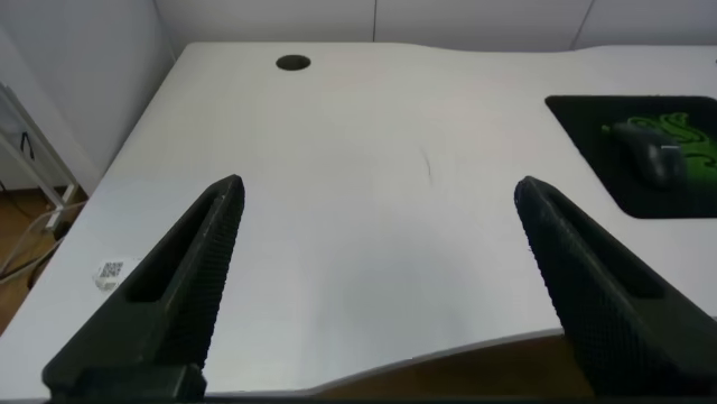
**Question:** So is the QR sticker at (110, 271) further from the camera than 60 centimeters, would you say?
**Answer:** no

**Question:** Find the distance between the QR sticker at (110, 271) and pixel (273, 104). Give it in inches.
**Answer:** Somewhere around 12.1 inches.

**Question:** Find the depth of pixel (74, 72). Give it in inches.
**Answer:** 15.3 inches or so.

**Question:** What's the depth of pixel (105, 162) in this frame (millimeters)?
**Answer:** I'd estimate 436 millimeters.

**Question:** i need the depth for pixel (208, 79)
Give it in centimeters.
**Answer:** About 58.3 centimeters from the camera.

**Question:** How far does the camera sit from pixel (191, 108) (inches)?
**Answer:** That's 20.7 inches.

